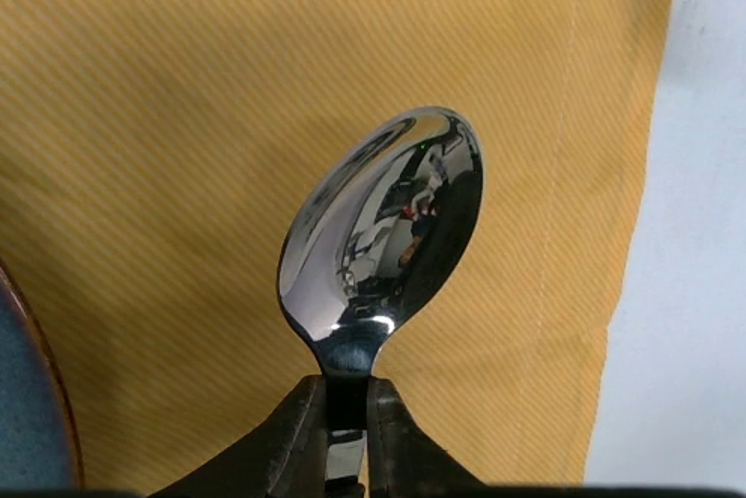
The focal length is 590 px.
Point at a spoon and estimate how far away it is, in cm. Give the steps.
Pixel: (378, 238)
Edge pixels: (313, 352), (449, 110)
Size in pixels = √((449 − 313)² + (352 − 110)²) = 278 px
Physical size ≈ 5.6 cm
Depth = focal length × physical size / size in pixels = 590 × 5.6 / 278 = 11.9 cm
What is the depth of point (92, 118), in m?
0.121
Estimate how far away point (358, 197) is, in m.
0.110
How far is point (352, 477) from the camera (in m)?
0.143
